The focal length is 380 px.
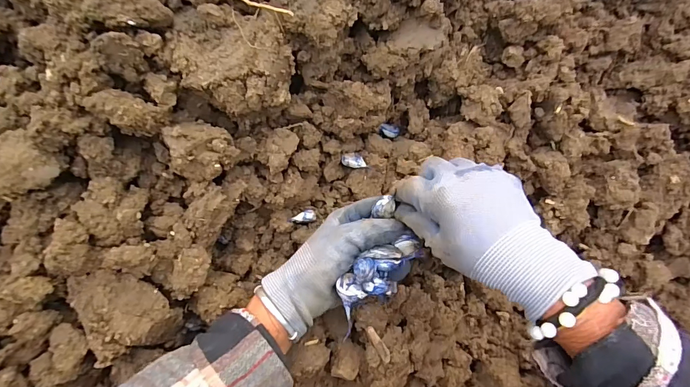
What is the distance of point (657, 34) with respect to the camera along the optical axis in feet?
1.590

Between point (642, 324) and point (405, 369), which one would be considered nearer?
point (642, 324)

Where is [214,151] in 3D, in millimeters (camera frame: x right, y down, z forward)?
(-110, -36, 321)

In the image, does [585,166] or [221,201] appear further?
[585,166]

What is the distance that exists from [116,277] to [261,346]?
0.137 metres

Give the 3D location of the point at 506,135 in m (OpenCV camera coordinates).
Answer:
(0.190, -0.068, 0.446)

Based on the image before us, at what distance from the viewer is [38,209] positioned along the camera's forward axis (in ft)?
1.011

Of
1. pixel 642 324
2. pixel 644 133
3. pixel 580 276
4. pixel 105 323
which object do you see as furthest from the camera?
pixel 644 133

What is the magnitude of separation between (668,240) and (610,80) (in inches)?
8.57

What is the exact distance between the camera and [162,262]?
32.7 centimetres

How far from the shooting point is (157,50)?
295 millimetres

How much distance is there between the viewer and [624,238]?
45.1cm

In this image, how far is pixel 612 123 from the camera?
478mm

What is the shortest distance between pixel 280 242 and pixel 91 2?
258 millimetres

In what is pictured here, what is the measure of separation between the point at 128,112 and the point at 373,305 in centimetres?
26.9

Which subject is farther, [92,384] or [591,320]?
[92,384]

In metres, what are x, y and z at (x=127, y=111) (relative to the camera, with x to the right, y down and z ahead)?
(-0.163, -0.062, 0.284)

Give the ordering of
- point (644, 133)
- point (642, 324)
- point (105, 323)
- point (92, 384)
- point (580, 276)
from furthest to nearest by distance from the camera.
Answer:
point (644, 133), point (92, 384), point (105, 323), point (580, 276), point (642, 324)

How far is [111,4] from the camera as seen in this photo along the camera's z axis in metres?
0.271

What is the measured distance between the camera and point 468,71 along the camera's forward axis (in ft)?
1.399

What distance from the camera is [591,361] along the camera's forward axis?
8.83 inches

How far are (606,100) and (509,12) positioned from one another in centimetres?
19.9

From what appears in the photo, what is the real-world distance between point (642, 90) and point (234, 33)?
1.677 feet
